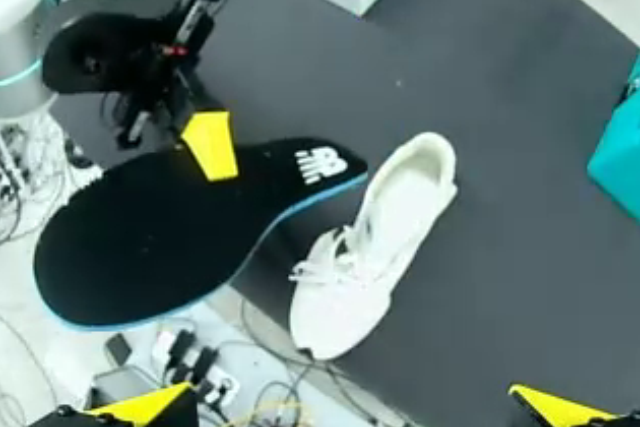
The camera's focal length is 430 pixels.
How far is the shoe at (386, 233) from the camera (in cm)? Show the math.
Real span ≈ 27.6 cm
Opposite edges: (296, 345), (454, 151)
Span in the image = sqrt((454 - 296)^2 + (345 - 151)^2) = 250 px
Depth = focal length * real span / span in the image = 430 * 27.6 / 250 = 47.5 cm
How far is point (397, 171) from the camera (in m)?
0.49
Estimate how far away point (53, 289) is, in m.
0.15
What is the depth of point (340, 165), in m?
0.32
